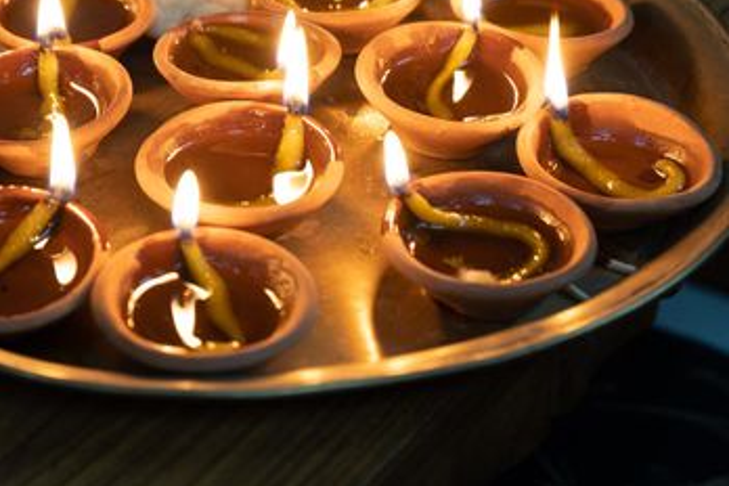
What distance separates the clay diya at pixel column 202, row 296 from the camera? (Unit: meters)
0.589 meters, roughly.
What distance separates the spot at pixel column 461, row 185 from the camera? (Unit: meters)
0.623 meters, roughly.
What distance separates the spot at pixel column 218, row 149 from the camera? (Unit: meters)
0.657 meters, roughly.
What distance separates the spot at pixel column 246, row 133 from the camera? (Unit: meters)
0.659 meters, roughly.
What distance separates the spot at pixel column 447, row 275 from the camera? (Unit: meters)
0.594 meters, roughly.
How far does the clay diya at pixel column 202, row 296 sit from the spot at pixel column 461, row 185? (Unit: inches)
Close to 3.7 inches.
